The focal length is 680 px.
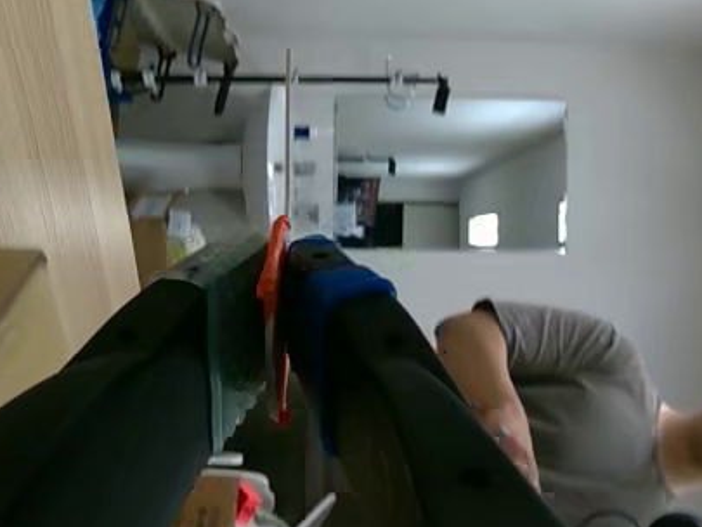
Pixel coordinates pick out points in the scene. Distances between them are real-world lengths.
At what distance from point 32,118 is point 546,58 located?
8.351 ft

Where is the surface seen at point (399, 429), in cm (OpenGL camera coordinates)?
(0.5, -1.8, -7.4)

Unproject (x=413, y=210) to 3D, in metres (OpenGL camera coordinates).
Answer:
(0.268, 0.229, -2.921)

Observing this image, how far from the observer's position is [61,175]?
43.9 cm

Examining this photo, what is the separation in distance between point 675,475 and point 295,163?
182.4 centimetres

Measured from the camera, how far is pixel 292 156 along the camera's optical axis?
8.432 feet

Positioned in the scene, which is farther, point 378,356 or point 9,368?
point 9,368

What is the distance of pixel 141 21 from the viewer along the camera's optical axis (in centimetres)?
209.7

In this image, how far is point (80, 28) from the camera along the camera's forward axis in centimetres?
46.2

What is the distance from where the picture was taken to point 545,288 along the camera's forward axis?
106.27 inches

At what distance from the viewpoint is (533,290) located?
8.864 ft

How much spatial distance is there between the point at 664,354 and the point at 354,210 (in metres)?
1.36

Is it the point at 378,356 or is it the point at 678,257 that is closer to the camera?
the point at 378,356

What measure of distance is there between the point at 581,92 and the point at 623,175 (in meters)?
0.37

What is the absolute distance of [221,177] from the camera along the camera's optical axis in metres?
2.30

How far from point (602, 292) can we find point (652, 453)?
1.70 metres

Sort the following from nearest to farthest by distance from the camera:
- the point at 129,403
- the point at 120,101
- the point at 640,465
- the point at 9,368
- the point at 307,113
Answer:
the point at 129,403 → the point at 9,368 → the point at 640,465 → the point at 120,101 → the point at 307,113

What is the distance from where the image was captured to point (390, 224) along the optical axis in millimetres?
2912

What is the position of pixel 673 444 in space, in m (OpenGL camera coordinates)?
(0.507, -0.285, -1.074)

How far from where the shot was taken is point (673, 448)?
1.07 meters

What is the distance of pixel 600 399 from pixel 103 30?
1.61m

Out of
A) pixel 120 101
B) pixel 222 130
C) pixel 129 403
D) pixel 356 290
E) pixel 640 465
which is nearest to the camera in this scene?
pixel 129 403

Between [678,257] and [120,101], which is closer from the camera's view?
[120,101]
